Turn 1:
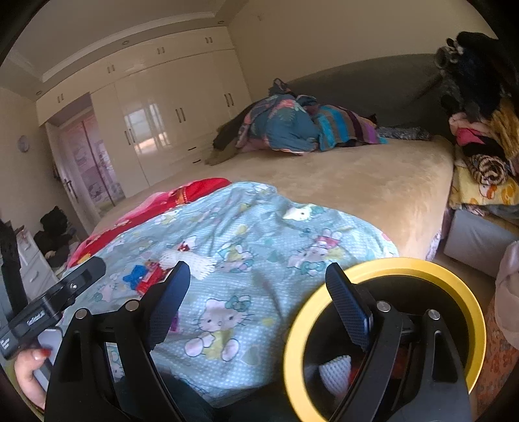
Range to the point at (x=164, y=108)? about 2.34 m
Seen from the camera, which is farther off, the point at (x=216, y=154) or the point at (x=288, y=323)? the point at (x=216, y=154)
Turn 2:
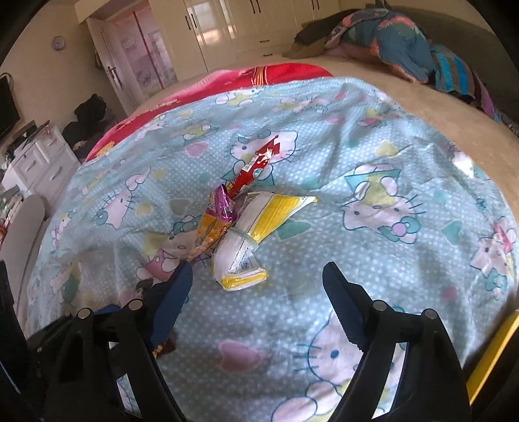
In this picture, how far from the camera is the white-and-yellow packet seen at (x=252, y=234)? about 0.15 m
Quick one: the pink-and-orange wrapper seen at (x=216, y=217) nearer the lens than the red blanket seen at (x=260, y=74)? yep
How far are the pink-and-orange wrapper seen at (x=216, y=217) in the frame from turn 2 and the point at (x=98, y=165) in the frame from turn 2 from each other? about 0.48 m
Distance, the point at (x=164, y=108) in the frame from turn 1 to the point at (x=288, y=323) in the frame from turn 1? about 3.01 m
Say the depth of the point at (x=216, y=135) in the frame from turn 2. about 0.29 m
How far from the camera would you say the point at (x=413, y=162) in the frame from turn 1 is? about 0.60 m
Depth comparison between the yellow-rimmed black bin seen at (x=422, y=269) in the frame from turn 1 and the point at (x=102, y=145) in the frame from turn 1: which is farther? the point at (x=102, y=145) in the frame from turn 1
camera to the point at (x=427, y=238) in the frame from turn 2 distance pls about 0.14 m
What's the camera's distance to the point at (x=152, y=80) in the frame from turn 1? about 2.09 m
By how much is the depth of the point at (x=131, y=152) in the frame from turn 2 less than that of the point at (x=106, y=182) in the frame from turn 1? 2.43 m
